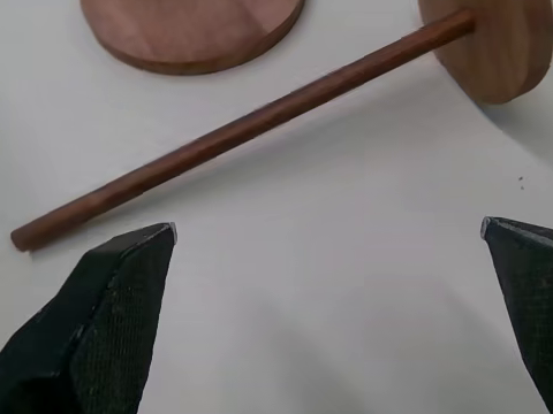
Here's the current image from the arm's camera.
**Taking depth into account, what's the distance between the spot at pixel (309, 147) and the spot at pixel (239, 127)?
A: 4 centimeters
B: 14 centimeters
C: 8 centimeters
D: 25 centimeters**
A

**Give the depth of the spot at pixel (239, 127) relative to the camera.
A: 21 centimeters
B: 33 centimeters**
A

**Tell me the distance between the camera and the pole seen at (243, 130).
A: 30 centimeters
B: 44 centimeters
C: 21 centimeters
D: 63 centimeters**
C

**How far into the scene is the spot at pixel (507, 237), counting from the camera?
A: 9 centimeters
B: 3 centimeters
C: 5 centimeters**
A

